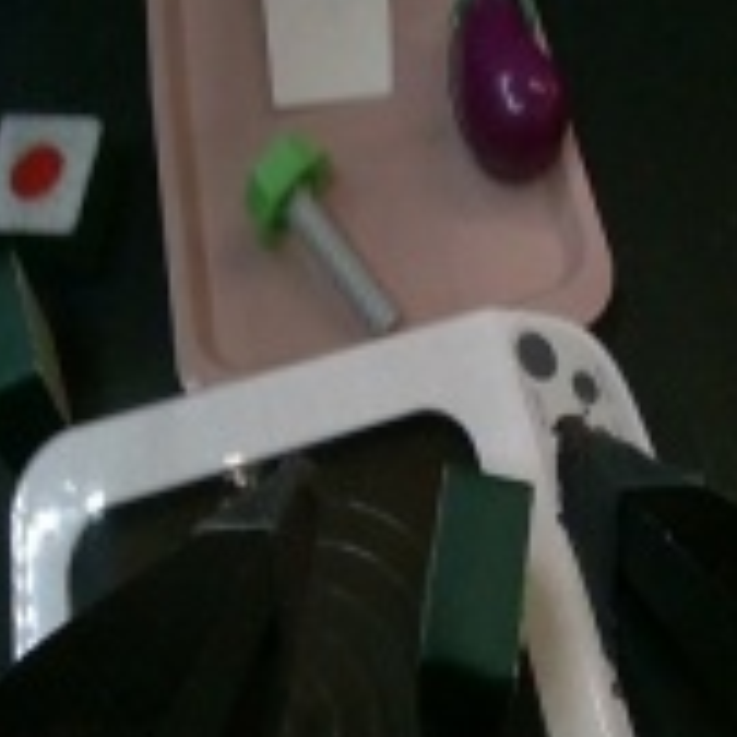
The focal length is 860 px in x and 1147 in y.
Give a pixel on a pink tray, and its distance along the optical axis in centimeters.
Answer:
(210,161), 36.0 centimeters

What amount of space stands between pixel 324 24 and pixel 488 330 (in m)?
0.163

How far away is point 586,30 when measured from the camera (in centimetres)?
38.2

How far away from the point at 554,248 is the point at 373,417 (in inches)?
4.41

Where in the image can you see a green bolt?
[297, 193]

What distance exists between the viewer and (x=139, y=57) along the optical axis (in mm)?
386

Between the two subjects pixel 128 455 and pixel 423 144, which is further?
pixel 423 144

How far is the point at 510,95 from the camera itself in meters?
0.328

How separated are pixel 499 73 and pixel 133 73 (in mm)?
164

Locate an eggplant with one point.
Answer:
(515, 73)

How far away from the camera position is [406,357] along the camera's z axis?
26.9 cm

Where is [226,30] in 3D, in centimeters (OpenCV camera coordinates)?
(-6.4, -11.5, 39.0)

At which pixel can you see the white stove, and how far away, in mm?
(193, 477), 258 mm

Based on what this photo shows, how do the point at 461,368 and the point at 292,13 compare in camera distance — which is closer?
the point at 461,368

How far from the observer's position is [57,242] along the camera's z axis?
1.072 feet

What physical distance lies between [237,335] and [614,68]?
0.188 m

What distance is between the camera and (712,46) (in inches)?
14.79

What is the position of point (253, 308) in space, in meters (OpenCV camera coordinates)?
(-0.043, -0.017, 0.329)

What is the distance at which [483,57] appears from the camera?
334 millimetres

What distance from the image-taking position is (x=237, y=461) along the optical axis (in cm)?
25.9
